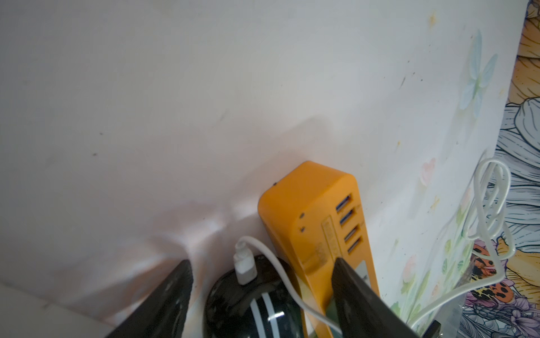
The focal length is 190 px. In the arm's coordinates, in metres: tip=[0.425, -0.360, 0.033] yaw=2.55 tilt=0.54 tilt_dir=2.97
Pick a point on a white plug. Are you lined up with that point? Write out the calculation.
White plug: pixel (245, 264)
Where the gripper would land: (258, 261)
Offset right in the picture ~ -0.007 m
Offset up in the picture ~ 0.001 m
Picture right, in the arm's axes = (cos(yaw), sin(yaw)) = (cos(2.55), sin(2.55)) = (-0.830, 0.558)
Picture up, in the arm's axes = (-sin(yaw), cos(yaw)) = (-0.558, -0.830)
Move = offset right * picture right + offset up * picture up = -0.007 * (-0.830, 0.558) + 0.001 * (-0.558, -0.830) = (0.005, -0.005) m
New position = tip + move = (0.425, -0.360) + (0.005, -0.005) = (0.430, -0.365) m
Length of the move = sqrt(0.005**2 + (-0.005)**2) = 0.007 m
Lined up (within 0.02 m)? 0.007 < 0.02, so yes
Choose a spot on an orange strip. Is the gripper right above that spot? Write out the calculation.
Orange strip: pixel (310, 210)
Where the gripper would land: (258, 261)
Offset right in the picture ~ 0.023 m
Offset up in the picture ~ 0.029 m
Picture right, in the arm's axes = (cos(yaw), sin(yaw)) = (cos(2.55), sin(2.55)) = (-0.830, 0.558)
Picture up, in the arm's axes = (-sin(yaw), cos(yaw)) = (-0.558, -0.830)
Move = offset right * picture right + offset up * picture up = 0.023 * (-0.830, 0.558) + 0.029 * (-0.558, -0.830) = (-0.035, -0.011) m
New position = tip + move = (0.425, -0.360) + (-0.035, -0.011) = (0.390, -0.371) m
Length of the move = sqrt((-0.035)**2 + (-0.011)**2) = 0.037 m
Lined up (within 0.02 m)? 0.037 >= 0.02, so no
